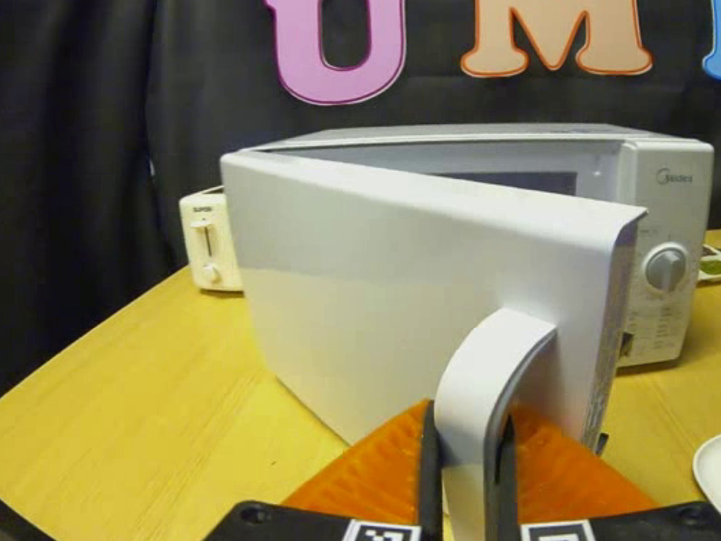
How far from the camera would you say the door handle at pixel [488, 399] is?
11.0 centimeters.
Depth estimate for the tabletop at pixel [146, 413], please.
38.7 centimeters.
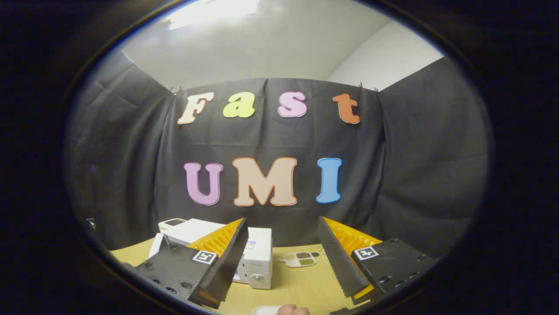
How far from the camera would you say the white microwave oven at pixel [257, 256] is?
32.1 centimeters.
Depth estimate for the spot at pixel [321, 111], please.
86.6 centimeters.
